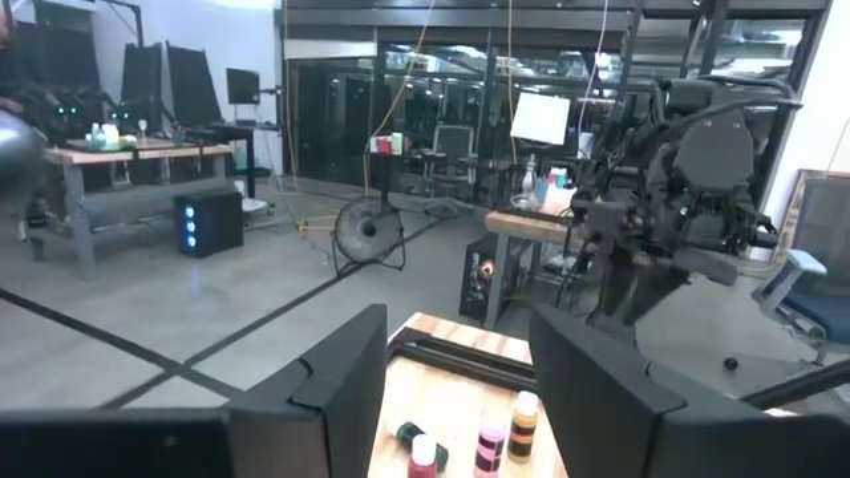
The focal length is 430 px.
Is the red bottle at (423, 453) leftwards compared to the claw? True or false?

True.

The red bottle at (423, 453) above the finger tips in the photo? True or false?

False.

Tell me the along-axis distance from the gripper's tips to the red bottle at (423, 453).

About 28 cm.

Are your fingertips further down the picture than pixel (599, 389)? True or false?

False.

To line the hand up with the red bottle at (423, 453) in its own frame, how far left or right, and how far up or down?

Left by 2 cm and down by 34 cm.

